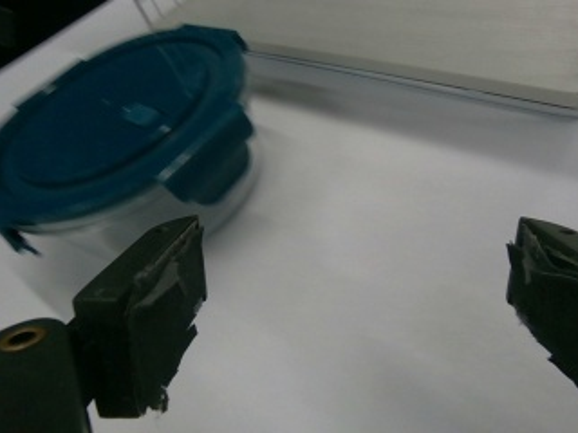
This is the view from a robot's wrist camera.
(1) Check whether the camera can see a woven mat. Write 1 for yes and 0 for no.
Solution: 0
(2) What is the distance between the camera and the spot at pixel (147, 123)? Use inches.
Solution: 7
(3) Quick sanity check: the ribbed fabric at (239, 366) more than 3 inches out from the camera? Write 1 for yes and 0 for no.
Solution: not in this picture
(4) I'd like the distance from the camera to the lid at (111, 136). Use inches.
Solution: 8
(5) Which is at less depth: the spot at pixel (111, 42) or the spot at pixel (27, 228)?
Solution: spot at pixel (27, 228)
